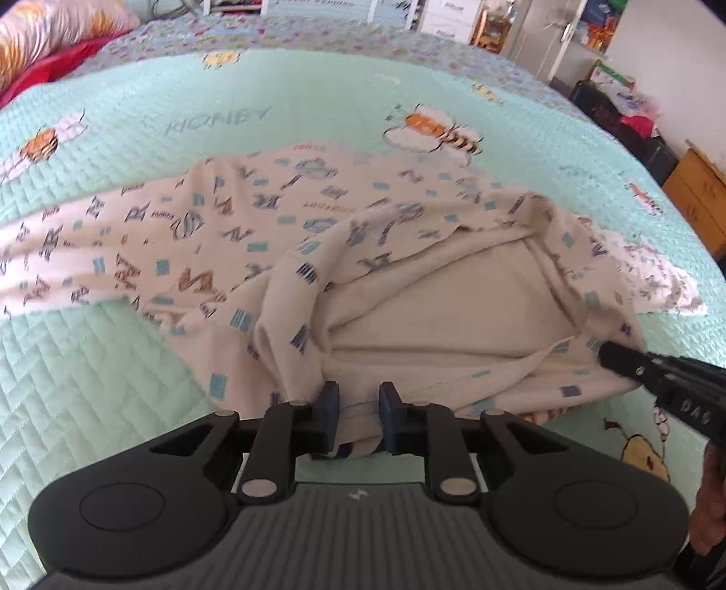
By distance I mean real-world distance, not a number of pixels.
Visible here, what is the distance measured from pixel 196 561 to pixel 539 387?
7.79 inches

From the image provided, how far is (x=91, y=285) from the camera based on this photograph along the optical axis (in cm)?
18.2

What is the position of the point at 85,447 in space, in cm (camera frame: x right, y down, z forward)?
(-14.8, 7.7, 12.8)

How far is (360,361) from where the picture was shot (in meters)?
0.191

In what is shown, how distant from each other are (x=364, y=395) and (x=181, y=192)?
21.8 cm

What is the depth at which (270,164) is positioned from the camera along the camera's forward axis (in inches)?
11.27

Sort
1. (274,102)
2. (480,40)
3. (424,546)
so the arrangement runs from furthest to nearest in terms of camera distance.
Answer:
(480,40)
(274,102)
(424,546)

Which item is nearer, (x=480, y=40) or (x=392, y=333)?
(x=392, y=333)

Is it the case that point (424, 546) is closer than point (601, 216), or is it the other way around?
point (424, 546)

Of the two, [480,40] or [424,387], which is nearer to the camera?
[424,387]

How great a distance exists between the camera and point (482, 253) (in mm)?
260

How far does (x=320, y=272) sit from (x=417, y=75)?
0.642m

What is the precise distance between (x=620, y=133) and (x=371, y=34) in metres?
1.399

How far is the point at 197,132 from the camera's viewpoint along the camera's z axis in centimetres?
31.3

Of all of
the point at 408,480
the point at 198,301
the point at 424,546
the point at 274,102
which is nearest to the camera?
the point at 424,546

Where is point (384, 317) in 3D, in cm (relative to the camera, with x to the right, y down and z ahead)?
(1.8, 0.6, 21.2)

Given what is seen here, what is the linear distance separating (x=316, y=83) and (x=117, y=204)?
1.225 feet

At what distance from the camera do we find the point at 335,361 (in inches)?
7.22

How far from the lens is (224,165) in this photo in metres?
0.269

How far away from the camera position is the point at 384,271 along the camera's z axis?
0.223 m

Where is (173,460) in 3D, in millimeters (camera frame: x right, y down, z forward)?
(-41, 34, 62)

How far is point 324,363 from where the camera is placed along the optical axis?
0.176m

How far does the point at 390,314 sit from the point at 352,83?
0.456 m
